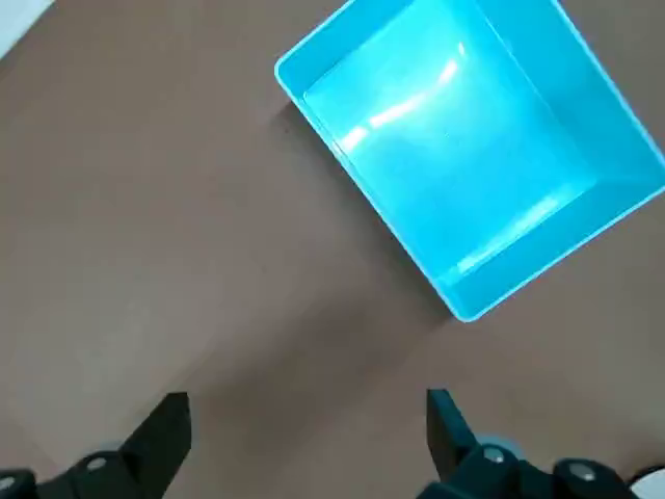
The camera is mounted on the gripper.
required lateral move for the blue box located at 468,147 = Right
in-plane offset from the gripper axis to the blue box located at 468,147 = 168 millimetres right, then 141 millimetres up
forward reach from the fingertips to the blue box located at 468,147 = 343 millimetres
